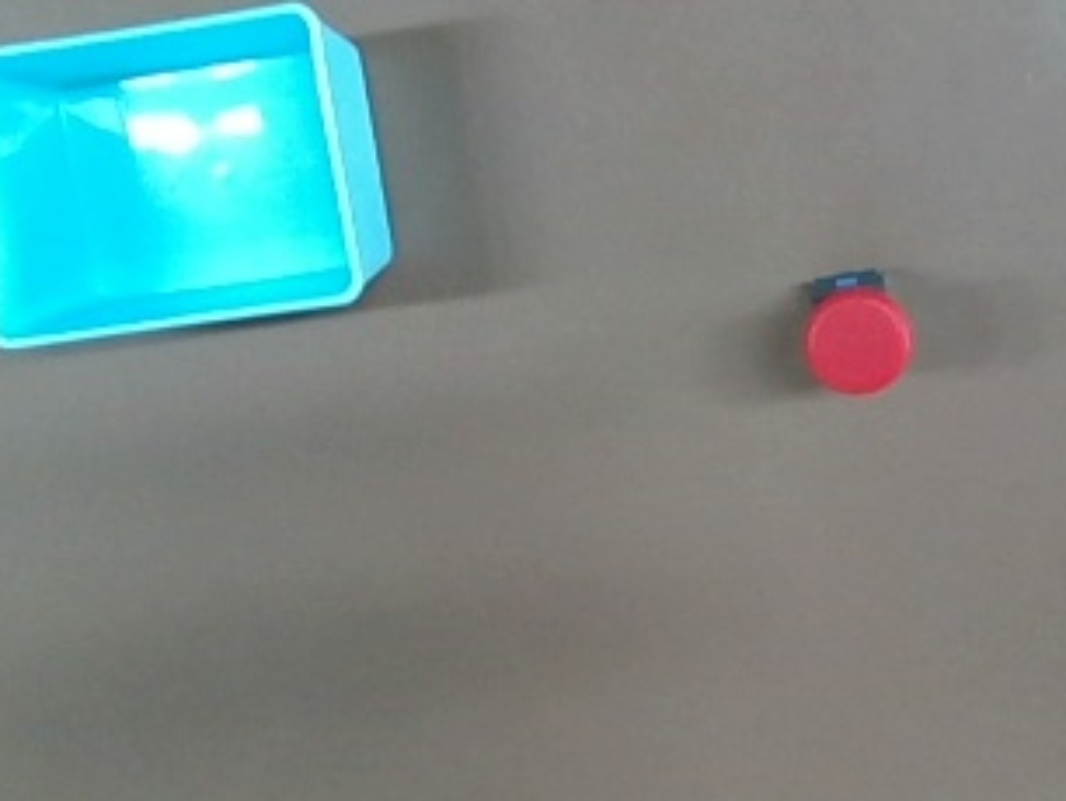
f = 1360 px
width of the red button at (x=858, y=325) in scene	3.9 cm
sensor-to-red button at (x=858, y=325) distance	48.5 cm
